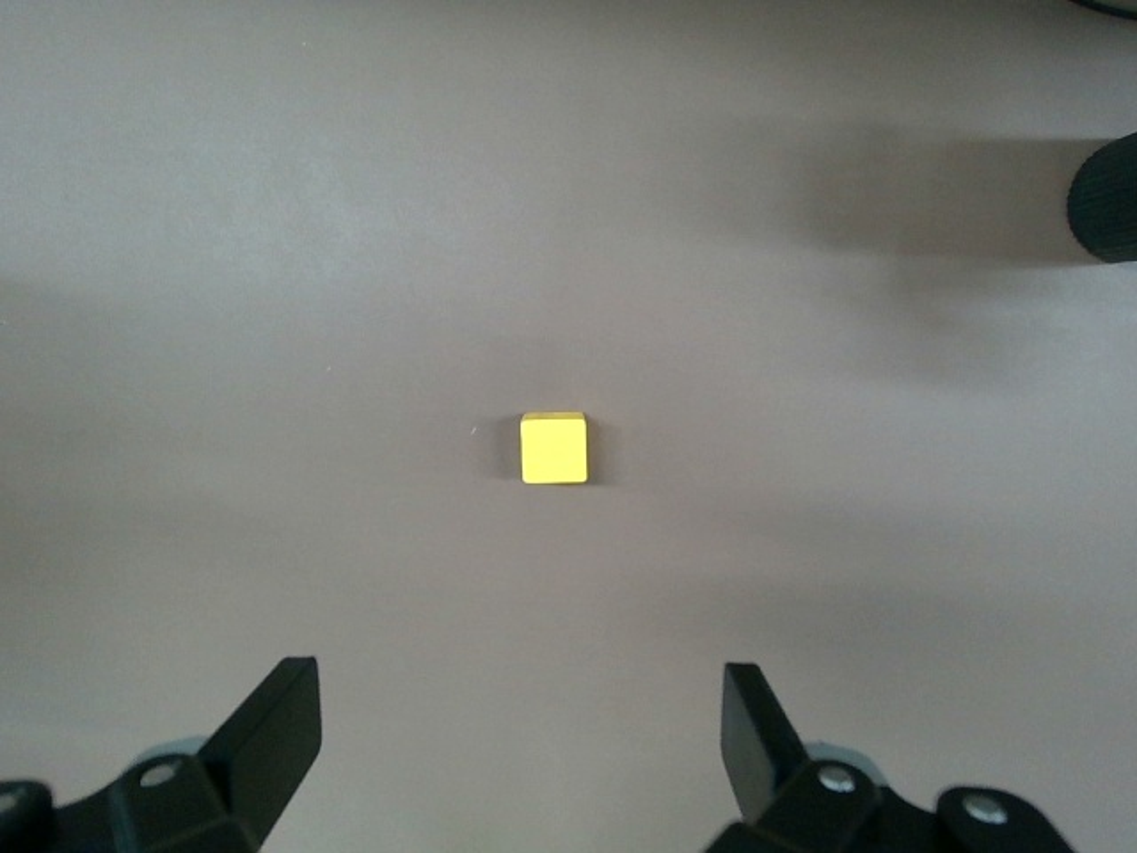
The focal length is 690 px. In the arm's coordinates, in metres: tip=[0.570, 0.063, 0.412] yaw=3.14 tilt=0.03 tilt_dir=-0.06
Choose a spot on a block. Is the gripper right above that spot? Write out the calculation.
Block: at (553, 446)
Where the gripper would land: (568, 452)
Gap right in the picture ~ -0.012 m
Gap up in the picture ~ 0.004 m
Picture right, in the arm's axes = (cos(yaw), sin(yaw)) = (cos(3.14), sin(3.14)) = (-1.000, 0.002)
Picture up, in the arm's axes = (-sin(yaw), cos(yaw)) = (-0.002, -1.000)
Move = gap right * picture right + gap up * picture up = -0.012 * (-1.000, 0.002) + 0.004 * (-0.002, -1.000) = (0.012, -0.004) m
Goal = tip + move = (0.570, 0.063) + (0.012, -0.004) = (0.582, 0.059) m
Length of the move = sqrt(0.012**2 + (-0.004)**2) = 0.013 m
Lined up (within 0.02 m)? 0.013 < 0.02, so yes
